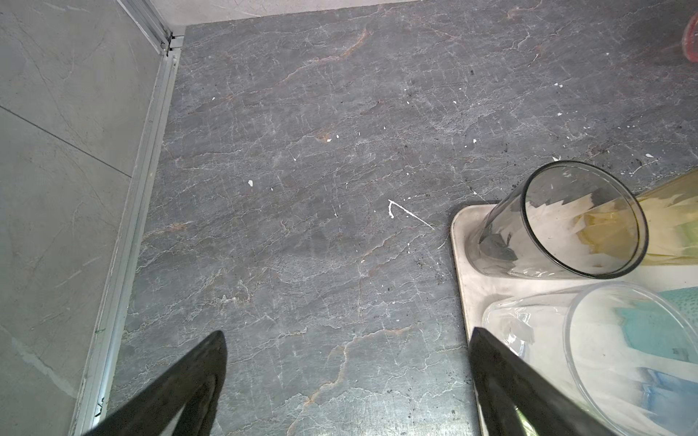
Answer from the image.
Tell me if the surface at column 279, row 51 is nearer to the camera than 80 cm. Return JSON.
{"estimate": true}
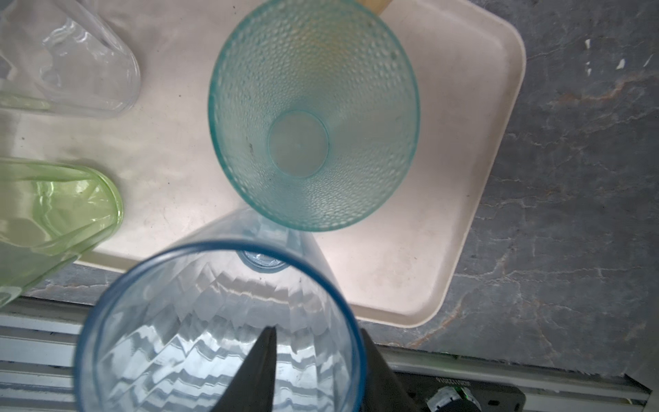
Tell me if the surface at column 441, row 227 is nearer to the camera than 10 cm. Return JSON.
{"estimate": false}
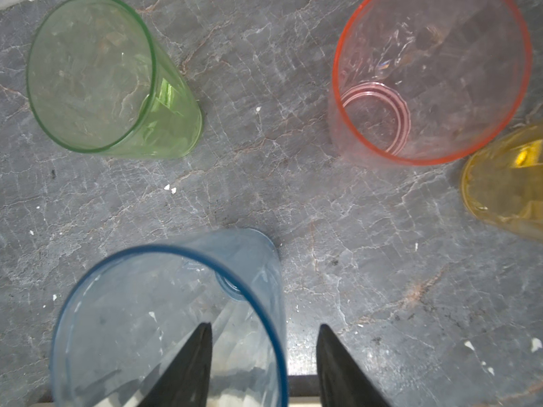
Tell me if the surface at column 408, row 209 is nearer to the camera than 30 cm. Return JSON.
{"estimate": true}
